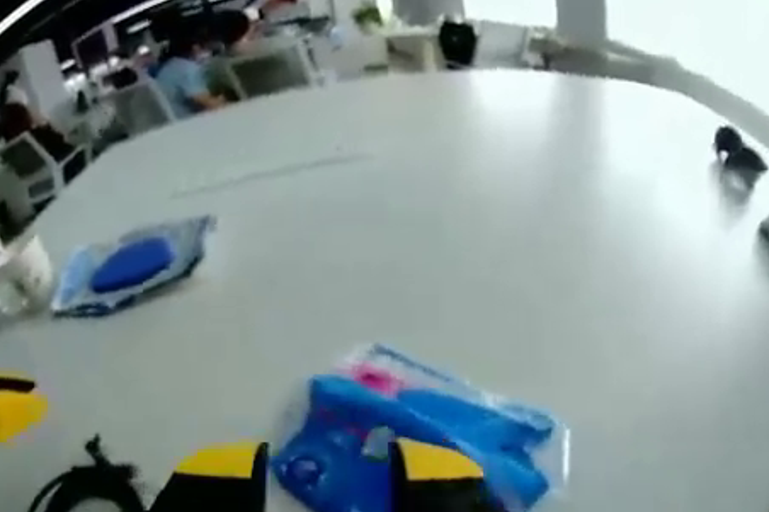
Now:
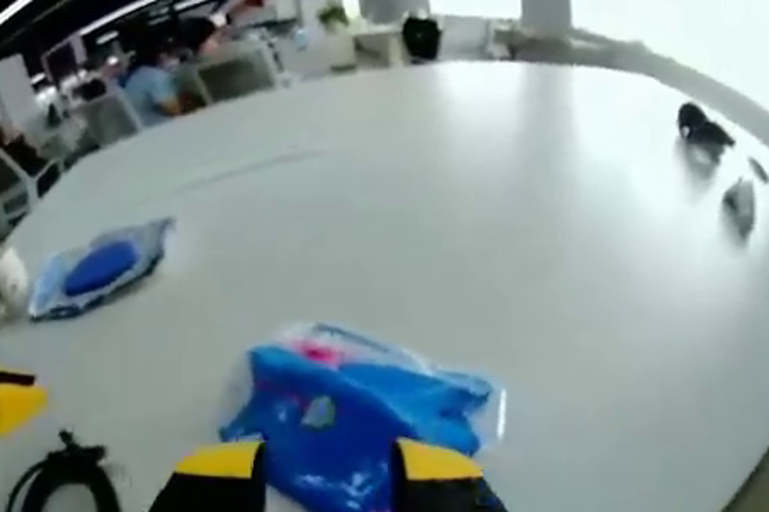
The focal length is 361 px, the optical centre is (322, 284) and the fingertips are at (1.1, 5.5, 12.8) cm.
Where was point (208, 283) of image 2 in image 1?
[250, 290]
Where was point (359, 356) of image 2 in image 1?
[419, 384]
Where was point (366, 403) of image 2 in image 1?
[432, 439]
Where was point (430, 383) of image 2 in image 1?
[490, 415]
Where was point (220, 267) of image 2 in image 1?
[263, 274]
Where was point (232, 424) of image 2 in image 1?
[283, 451]
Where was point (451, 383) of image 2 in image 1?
[509, 416]
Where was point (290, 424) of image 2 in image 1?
[349, 455]
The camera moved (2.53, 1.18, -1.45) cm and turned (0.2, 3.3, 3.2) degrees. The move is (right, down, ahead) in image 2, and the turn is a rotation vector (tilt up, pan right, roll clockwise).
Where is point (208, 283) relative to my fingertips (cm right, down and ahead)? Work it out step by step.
Same point in image 1: (250, 290)
Lens distortion: too large to triangulate
Depth by eye ≈ 31.7 cm
Right of the camera ≈ -10.4 cm
Down from the camera ≈ -0.1 cm
Offset = (right, down, depth) - fingertips = (-10.4, -0.1, 31.7) - (1.1, 5.5, 12.8) = (-11.5, -5.6, 18.9) cm
Is that point where the fingertips would close? no
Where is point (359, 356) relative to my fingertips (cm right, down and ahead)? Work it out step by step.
Same point in image 1: (419, 384)
Lens distortion: too large to triangulate
Depth by eye ≈ 23.0 cm
Right of the camera = (x - centre x) × depth / focal length = (359 - 322) × 23.0 / 361 = 2.4 cm
Down from the camera = (y - centre y) × depth / focal length = (356 - 284) × 23.0 / 361 = 4.6 cm
Offset = (right, down, depth) - fingertips = (2.4, 4.6, 23.0) - (1.1, 5.5, 12.8) = (1.3, -0.9, 10.2) cm
Is that point where the fingertips would close? no
